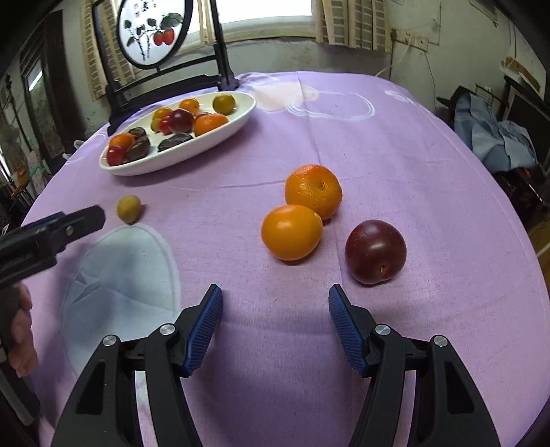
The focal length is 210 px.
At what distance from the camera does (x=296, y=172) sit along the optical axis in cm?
15.4

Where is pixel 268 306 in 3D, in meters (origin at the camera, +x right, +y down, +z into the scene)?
(-0.005, 0.044, 0.123)

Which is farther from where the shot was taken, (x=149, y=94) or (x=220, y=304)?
(x=149, y=94)

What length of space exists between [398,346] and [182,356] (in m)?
0.081

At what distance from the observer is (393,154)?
7.98 inches

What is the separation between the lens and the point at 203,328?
0.281ft

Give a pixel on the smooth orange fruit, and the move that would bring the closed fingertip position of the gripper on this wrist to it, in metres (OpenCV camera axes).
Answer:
(291,232), offset (0.008, -0.038, -0.006)

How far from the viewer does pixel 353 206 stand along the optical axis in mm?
165

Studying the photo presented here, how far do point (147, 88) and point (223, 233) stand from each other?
130.8cm

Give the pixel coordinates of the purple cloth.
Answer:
(395, 144)

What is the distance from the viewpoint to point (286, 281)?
13.3 cm

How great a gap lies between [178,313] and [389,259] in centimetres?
13.4

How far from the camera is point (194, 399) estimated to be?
8.8cm

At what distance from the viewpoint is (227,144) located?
0.804 ft

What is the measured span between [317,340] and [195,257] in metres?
0.102

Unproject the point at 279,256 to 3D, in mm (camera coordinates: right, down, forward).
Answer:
(2, 14, 130)

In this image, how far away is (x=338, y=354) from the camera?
101 millimetres

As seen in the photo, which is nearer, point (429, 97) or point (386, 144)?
point (386, 144)
